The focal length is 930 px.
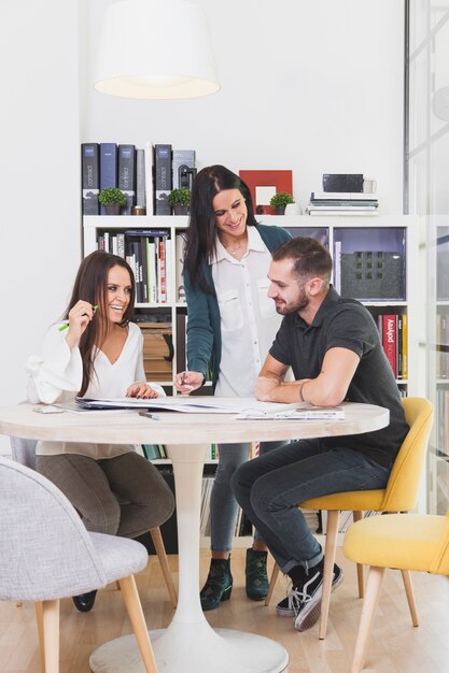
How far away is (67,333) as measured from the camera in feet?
9.51

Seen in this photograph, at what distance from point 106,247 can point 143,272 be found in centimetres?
21

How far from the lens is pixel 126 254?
425 centimetres

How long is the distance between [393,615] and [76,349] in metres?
1.41

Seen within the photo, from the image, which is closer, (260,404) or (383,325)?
(260,404)

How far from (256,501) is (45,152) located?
2.15 m

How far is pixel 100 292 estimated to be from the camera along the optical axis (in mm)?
3135

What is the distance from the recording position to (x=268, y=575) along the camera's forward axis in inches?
148

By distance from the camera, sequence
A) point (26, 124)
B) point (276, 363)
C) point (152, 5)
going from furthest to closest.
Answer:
point (26, 124)
point (276, 363)
point (152, 5)

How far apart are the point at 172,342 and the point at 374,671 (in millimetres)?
1976

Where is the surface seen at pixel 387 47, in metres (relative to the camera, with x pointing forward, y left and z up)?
(4.59, -0.81, 1.43)

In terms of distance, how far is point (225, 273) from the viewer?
3361 millimetres

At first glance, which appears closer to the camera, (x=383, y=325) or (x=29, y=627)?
(x=29, y=627)

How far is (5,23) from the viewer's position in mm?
4211

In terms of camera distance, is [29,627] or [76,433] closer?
[76,433]

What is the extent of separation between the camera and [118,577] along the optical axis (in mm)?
2064

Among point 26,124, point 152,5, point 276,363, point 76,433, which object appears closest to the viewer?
point 76,433

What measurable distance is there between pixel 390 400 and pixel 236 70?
2323mm

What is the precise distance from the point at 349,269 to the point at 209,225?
124 cm

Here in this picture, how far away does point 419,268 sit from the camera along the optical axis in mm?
4398

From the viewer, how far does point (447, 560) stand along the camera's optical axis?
2205mm

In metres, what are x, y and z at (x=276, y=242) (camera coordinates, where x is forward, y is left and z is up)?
(3.41, -0.19, 0.35)

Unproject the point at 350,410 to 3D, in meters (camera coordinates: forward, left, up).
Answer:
(2.54, -0.35, -0.20)
